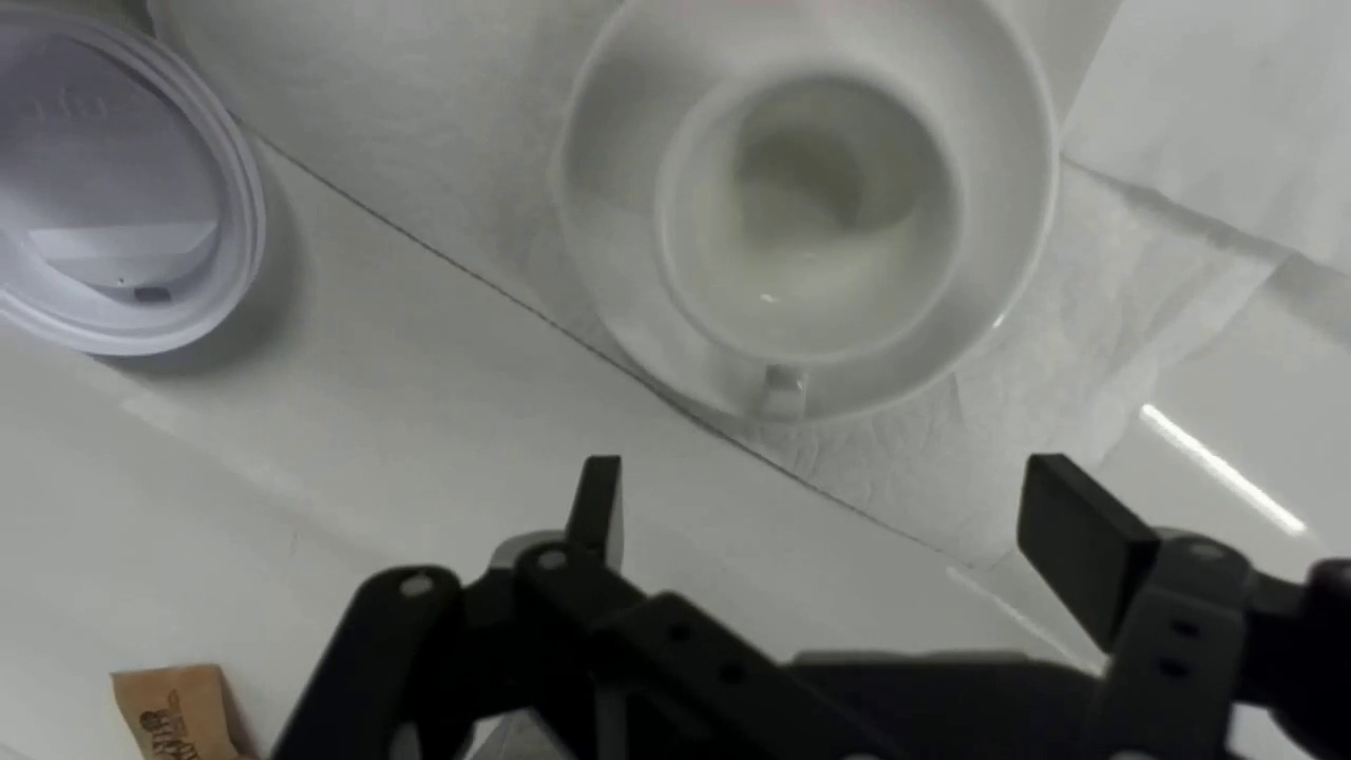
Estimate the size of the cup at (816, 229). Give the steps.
Actual size ~ 8.0 cm
Edge pixels: (709, 93), (901, 337)
Apparent size = sqrt((901 - 709)**2 + (337 - 93)**2) = 310 px
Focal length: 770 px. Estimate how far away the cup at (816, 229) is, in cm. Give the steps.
Distance = focal length * actual size / apparent size = 770 * 8.0 / 310 = 19.9 cm
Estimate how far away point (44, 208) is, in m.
0.221
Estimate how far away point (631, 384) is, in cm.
23.4
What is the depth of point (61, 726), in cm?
32.6
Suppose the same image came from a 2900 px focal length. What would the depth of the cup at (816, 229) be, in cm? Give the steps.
Distance = focal length * actual size / apparent size = 2900 * 8.0 / 310 = 74.8 cm
